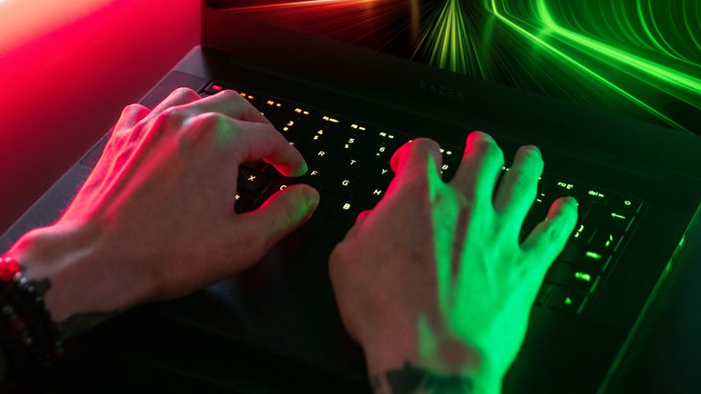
Compute the depth of point (378, 290) in camera coordinates. Answer in a sentence.
The z-distance from the camera to point (378, 290) is 0.934 meters.

Camera-to-backlit keyboard range? Answer in a sentence.
Relative to the camera, the backlit keyboard sits at a depth of 1.047 meters.

Tell me the distance from the viewpoint to the beaded bracelet at pixel (7, 311). Answer in a sentence.
From the lens, the beaded bracelet at pixel (7, 311) is about 0.924 meters away.

